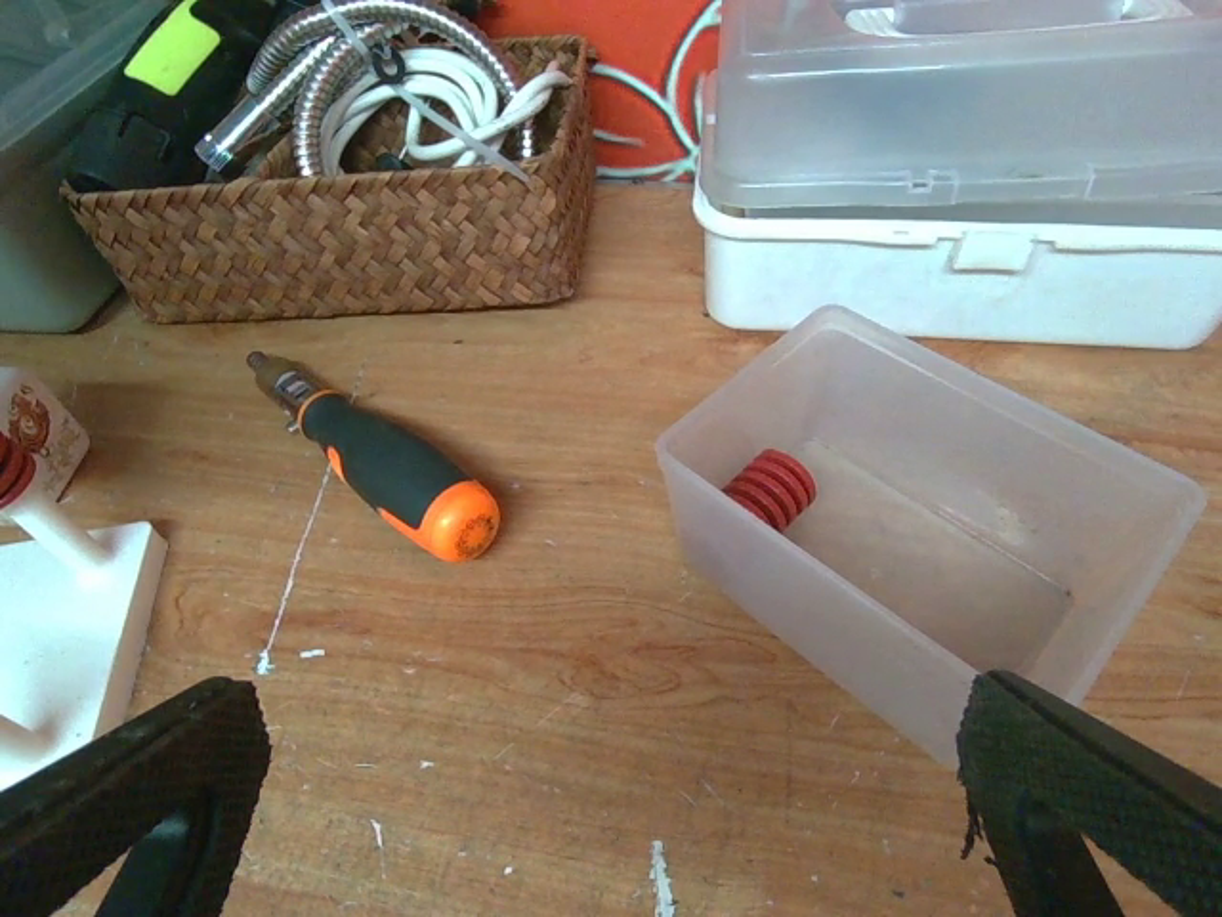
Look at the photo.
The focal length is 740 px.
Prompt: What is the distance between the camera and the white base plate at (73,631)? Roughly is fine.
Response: around 0.29 meters

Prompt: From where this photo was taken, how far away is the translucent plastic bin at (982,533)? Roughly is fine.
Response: around 0.30 meters

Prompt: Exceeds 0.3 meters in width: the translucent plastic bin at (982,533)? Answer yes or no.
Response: no

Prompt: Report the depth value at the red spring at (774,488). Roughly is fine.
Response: around 0.29 meters

